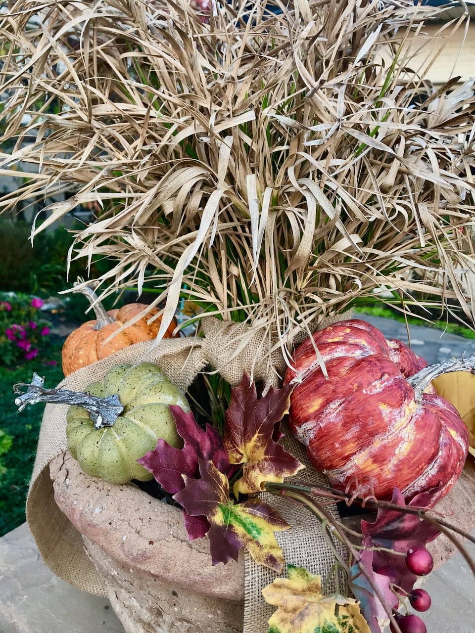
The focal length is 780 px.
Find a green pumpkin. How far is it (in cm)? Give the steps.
Position in the image: (128, 426)
Edge pixels: (86, 472), (165, 375)
Span in pixels = √((165 - 86)² + (472 - 375)²) = 125 px
True span ≈ 12.2 cm
Distance from the camera = focal length · true span / span in pixels = 780 · 12.2 / 125 = 76.1 cm
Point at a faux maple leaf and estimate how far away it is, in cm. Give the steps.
Position in the image: (187, 461)
Edge pixels: (188, 413), (190, 540)
Span in pixels = √((190 - 188)² + (540 - 413)²) = 127 px
True span ≈ 11.6 cm
Distance from the camera = focal length · true span / span in pixels = 780 · 11.6 / 127 = 71.2 cm
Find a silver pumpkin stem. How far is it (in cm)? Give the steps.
Position in the image: (65, 396)
Edge pixels: (13, 387), (121, 413)
Span in pixels = √((121 - 13)² + (413 - 387)²) = 111 px
True span ≈ 10.6 cm
Distance from the camera = focal length · true span / span in pixels = 780 · 10.6 / 111 = 74.5 cm
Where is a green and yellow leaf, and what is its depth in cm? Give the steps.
Position in the image: (233, 519)
Edge pixels: (185, 476), (282, 565)
Span in pixels = √((282 - 185)² + (565 - 476)²) = 132 px
True span ≈ 11.5 cm
Distance from the camera = focal length · true span / span in pixels = 780 · 11.5 / 132 = 68.0 cm
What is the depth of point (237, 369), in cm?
77.8
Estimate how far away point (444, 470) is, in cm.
72.5
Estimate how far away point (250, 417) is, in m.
0.738
